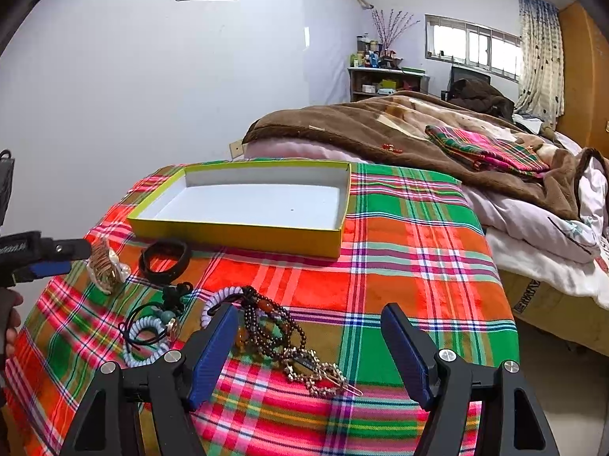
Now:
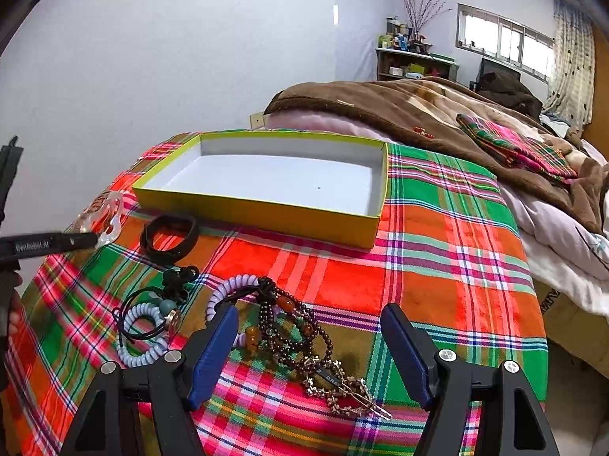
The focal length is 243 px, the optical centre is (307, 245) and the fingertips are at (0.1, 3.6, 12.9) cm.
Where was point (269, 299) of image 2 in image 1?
[252, 303]
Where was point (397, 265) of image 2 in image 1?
[360, 269]
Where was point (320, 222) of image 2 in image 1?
[293, 238]
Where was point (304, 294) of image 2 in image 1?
[282, 299]
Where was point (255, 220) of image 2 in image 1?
[237, 241]
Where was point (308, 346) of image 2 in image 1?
[287, 340]
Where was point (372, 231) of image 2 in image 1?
[338, 243]
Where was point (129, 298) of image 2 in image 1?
[132, 314]
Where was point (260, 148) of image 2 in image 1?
[239, 177]
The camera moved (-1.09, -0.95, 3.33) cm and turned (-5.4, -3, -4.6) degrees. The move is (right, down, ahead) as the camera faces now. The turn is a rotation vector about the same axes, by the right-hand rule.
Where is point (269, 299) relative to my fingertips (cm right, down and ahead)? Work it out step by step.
Same point in image 1: (252, 303)
Lens distortion: small
Without the rotation = (252, 303) rotated by (5.4, 3, 4.6) degrees = (263, 275)
Disparity in y = 275 - 299 = -24 px
Pixels from centre = 275 - 245 = 30 px
Depth = (focal length × move down - pixels from centre × move ahead) / disparity = (243 × (-0.95) - 30 × 3.33) / (-24) = (-230.85 - 99.9) / (-24) = -330.75 / (-24) = 13.8 cm
Right of the camera = (x - centre x) × depth / focal length = (269 - 307) × 13.8 / 243 = -2.2 cm
Down from the camera = (y - centre y) × depth / focal length = (299 - 245) × 13.8 / 243 = 3.1 cm
Offset = (right, down, depth) - fingertips = (-2.2, 3.1, 13.8) - (0.1, 3.6, 12.9) = (-2.3, -0.5, 0.9) cm
Between the fingers? maybe
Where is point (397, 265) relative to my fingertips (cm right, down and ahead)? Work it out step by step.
Same point in image 1: (360, 269)
Lens distortion: too large to triangulate
Estimated depth ≈ 17.7 cm
Right of the camera ≈ 6.9 cm
Down from the camera ≈ 1.6 cm
Offset = (right, down, depth) - fingertips = (6.9, 1.6, 17.7) - (0.1, 3.6, 12.9) = (6.8, -2.0, 4.8) cm
Between the fingers? no
